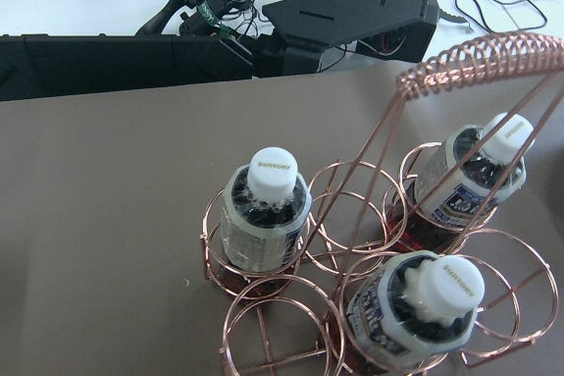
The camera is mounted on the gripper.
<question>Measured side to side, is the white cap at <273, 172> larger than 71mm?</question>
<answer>no</answer>
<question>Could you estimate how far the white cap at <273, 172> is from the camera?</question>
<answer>approximately 27.8cm</answer>
